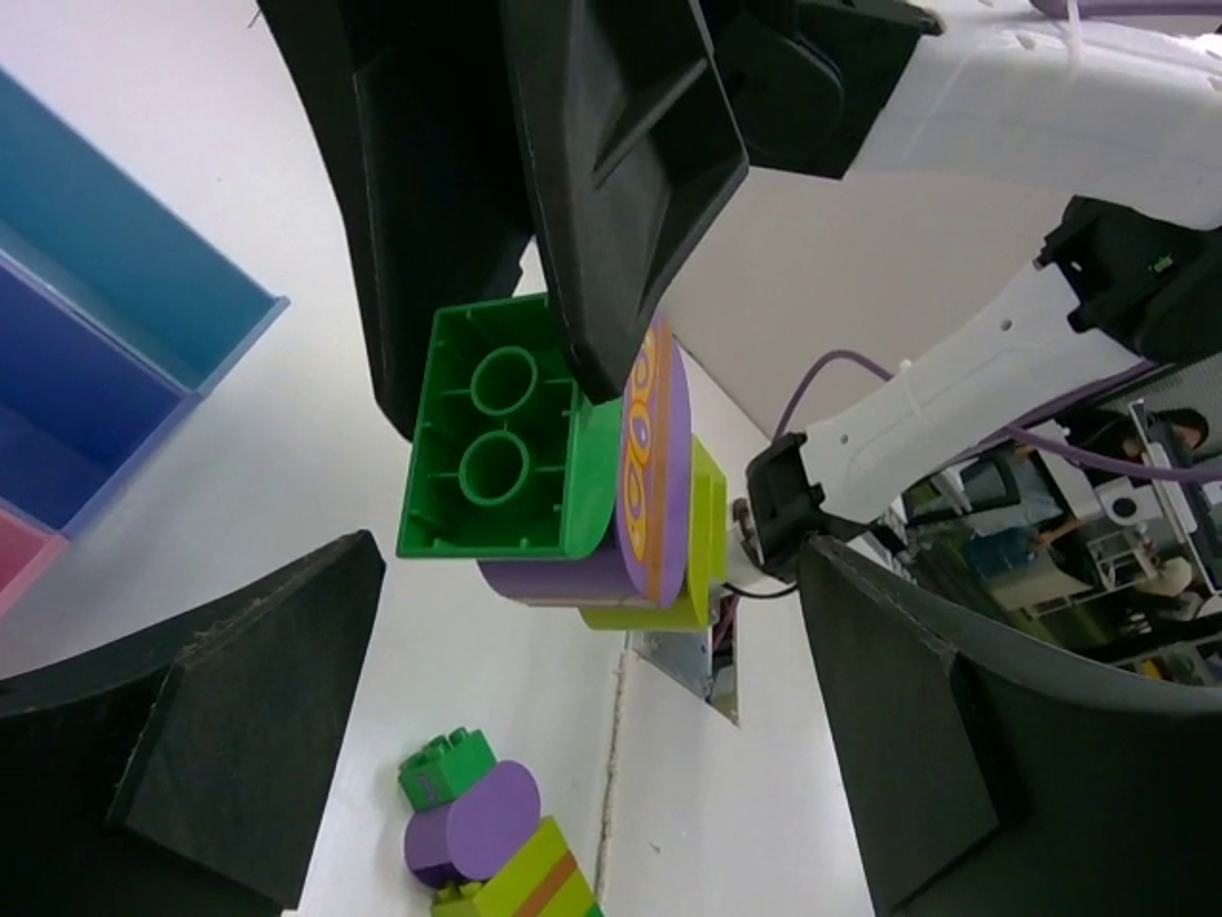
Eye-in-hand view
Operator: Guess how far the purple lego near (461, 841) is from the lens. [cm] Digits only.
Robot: 33.3
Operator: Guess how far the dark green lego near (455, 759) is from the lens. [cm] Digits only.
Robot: 35.1
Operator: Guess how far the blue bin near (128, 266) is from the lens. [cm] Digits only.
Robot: 33.1
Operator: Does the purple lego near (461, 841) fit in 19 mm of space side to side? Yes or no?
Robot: No.
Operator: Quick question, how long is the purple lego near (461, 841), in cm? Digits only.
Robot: 6.8
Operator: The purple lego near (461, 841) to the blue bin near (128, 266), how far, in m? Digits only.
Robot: 0.297
